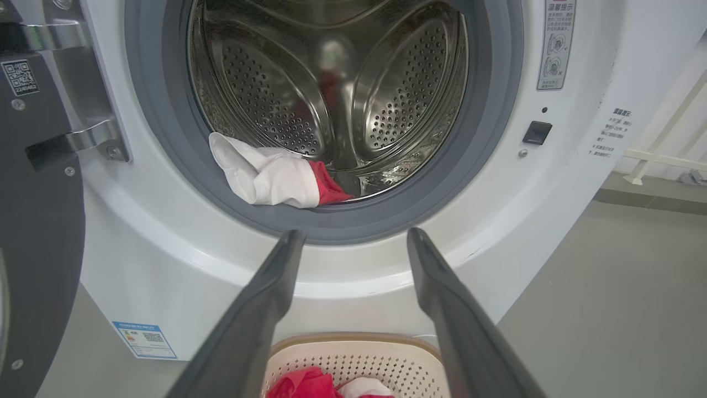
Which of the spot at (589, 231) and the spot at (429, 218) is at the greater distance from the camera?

That would be the spot at (589, 231).

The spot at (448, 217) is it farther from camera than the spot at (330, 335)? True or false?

false

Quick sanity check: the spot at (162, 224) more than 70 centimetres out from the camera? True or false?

false

